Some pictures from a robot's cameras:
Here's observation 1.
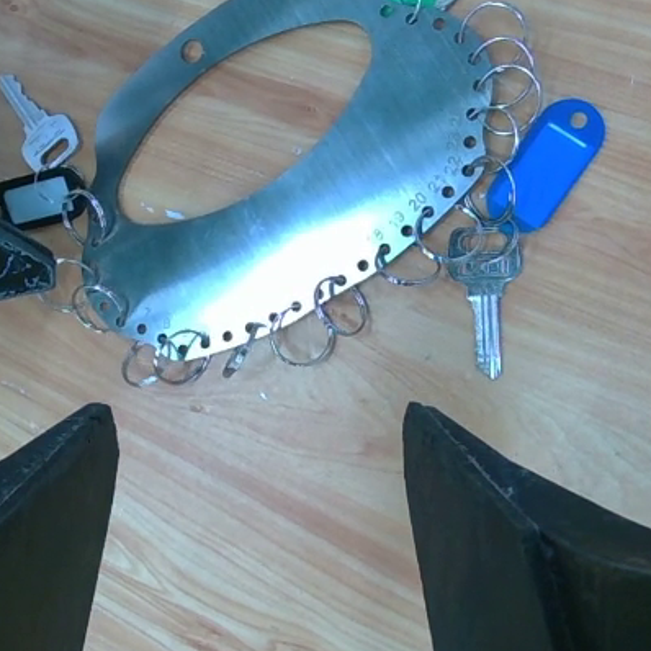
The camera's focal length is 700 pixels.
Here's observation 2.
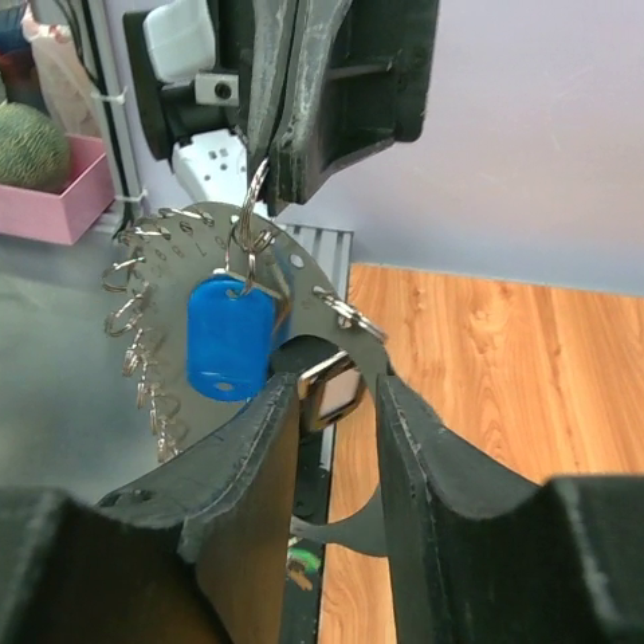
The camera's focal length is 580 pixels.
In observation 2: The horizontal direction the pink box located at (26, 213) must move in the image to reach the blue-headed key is right.
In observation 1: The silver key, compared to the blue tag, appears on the left side in the image.
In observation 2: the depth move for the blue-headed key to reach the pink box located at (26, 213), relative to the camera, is farther
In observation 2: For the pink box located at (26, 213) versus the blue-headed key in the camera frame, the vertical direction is up.
